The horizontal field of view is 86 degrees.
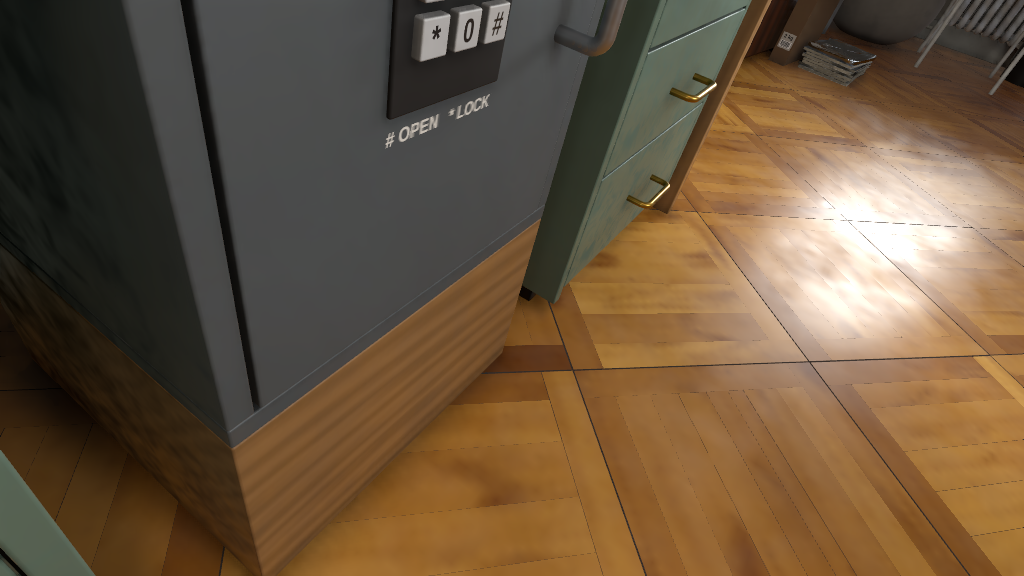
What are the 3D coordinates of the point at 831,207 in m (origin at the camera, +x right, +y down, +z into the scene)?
(0.803, -0.202, 1.379)

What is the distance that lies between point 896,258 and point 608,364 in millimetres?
868

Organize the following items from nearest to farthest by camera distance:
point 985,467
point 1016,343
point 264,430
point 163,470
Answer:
point 264,430 → point 163,470 → point 985,467 → point 1016,343

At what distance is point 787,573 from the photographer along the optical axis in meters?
0.633

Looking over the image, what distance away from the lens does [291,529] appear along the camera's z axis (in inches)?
19.65

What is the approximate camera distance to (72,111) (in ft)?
0.802

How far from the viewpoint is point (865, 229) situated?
1.327 m

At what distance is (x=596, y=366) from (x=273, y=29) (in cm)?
66.4

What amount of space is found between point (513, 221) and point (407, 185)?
20.7 centimetres

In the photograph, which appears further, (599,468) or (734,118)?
(734,118)

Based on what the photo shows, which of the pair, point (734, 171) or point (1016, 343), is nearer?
point (1016, 343)

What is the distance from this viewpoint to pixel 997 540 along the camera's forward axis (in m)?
0.728

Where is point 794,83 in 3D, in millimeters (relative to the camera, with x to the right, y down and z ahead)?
(1099, -796, 2135)

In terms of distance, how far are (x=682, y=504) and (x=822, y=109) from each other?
5.956 ft

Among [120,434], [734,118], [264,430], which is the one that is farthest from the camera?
[734,118]

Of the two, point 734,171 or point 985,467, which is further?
point 734,171

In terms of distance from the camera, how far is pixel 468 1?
1.044 feet

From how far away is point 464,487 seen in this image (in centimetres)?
63.0

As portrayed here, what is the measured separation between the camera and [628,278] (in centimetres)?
98.7

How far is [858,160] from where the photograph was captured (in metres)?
1.660

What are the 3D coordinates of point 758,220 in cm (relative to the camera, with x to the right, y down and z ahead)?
(56.1, -15.4, 124.9)

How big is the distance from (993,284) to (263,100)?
1.578 meters

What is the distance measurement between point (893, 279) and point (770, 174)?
416 millimetres
